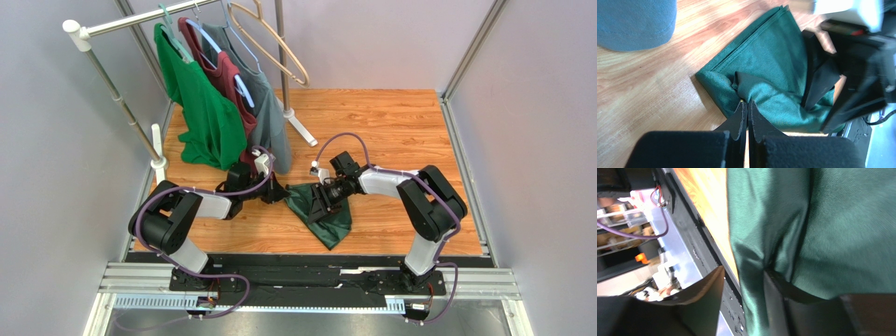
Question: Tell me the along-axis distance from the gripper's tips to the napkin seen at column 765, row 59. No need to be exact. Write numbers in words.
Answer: nine centimetres

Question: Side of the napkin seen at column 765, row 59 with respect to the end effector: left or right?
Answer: right

